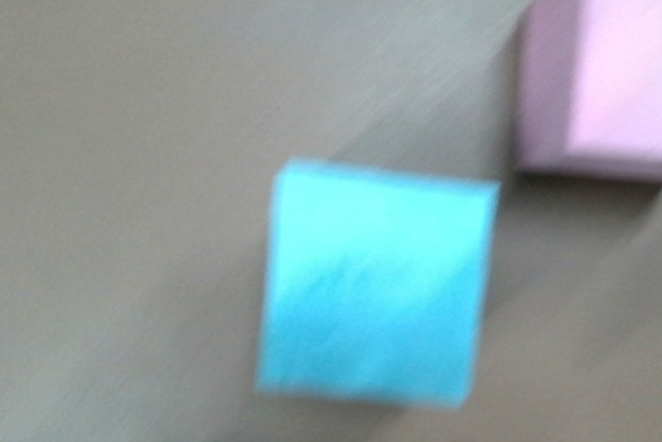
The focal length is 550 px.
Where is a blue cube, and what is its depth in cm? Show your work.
Pixel: (378, 282)
Edge pixels: (266, 274), (484, 299)
Size in pixels = √((484 − 266)² + (299 − 274)²) = 219 px
Actual size ≈ 5.9 cm
Depth = focal length × actual size / size in pixels = 550 × 5.9 / 219 = 14.8 cm
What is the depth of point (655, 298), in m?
0.216
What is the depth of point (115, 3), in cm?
19.1
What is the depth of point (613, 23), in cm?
14.9
